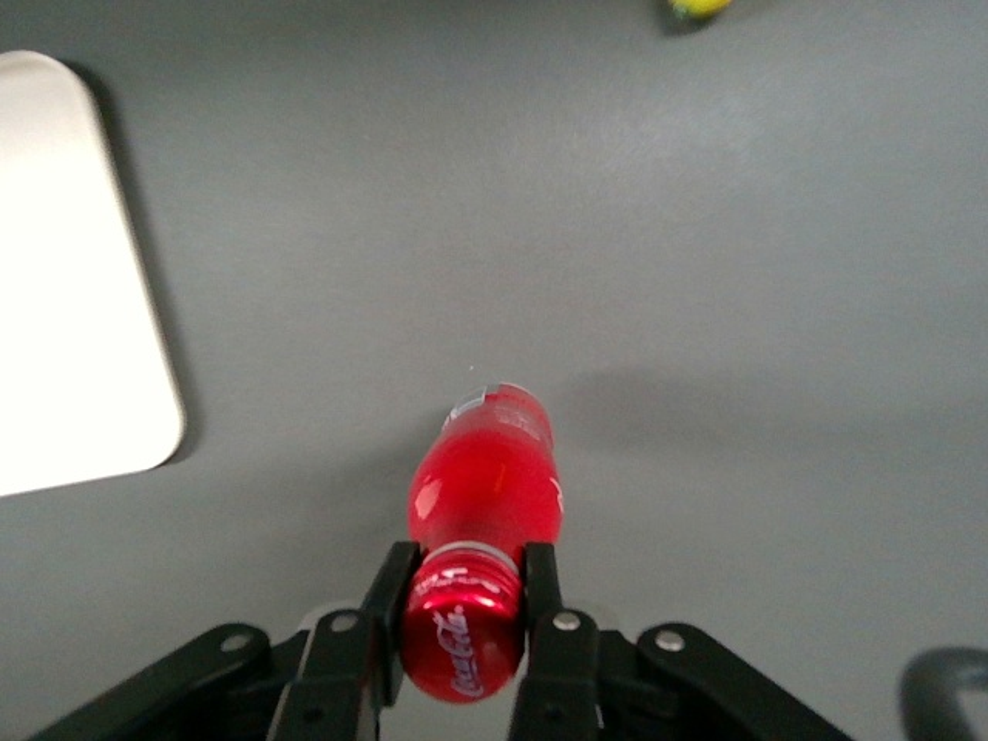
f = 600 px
**Question:** Where would the coke bottle be in the camera's coordinate system (x right, y down, z forward)? Give x, y, z in millimeters.
**Answer:** (-4, 33, 158)

